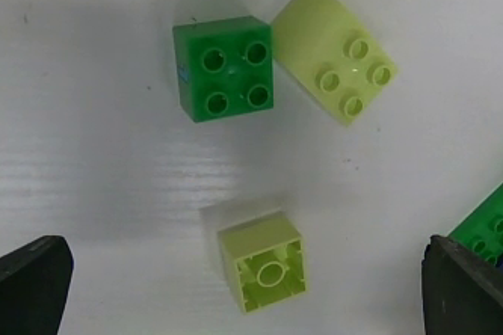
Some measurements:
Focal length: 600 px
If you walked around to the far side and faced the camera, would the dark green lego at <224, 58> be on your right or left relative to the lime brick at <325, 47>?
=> right
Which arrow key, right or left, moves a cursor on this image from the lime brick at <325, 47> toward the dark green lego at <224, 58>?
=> left
